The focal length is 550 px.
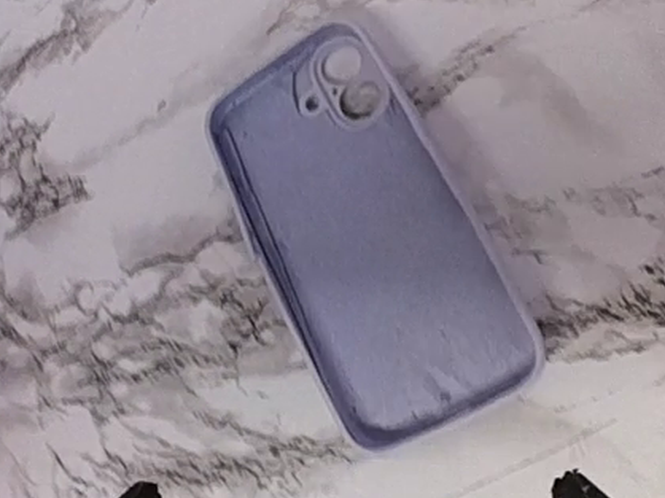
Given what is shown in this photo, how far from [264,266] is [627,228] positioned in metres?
0.13

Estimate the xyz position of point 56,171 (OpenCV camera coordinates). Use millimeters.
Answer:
(-143, -39, 258)

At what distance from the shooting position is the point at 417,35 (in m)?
0.20

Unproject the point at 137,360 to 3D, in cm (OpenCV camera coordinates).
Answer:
(-8.6, 4.9, 22.9)

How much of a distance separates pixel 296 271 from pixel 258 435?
6.7cm

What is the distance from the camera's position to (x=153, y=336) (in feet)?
0.74

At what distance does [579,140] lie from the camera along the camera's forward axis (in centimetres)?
17.2

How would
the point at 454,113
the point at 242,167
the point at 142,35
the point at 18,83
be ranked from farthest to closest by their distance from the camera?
1. the point at 18,83
2. the point at 142,35
3. the point at 242,167
4. the point at 454,113

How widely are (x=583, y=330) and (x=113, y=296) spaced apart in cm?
19.5

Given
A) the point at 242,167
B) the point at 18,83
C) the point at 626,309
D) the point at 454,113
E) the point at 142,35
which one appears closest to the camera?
the point at 626,309

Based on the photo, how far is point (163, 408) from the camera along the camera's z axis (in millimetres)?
223

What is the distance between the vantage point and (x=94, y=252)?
0.24 metres

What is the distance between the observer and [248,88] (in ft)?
0.71

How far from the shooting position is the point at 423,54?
7.64 inches

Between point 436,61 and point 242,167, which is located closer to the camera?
point 436,61

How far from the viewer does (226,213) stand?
21.8 cm

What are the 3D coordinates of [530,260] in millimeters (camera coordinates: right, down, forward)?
(66, 4, 176)

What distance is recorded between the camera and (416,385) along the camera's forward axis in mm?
186

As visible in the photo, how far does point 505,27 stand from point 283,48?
8.9cm

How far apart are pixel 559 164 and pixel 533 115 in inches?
0.78

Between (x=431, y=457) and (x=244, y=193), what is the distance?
123mm

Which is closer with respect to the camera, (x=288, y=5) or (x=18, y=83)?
(x=288, y=5)
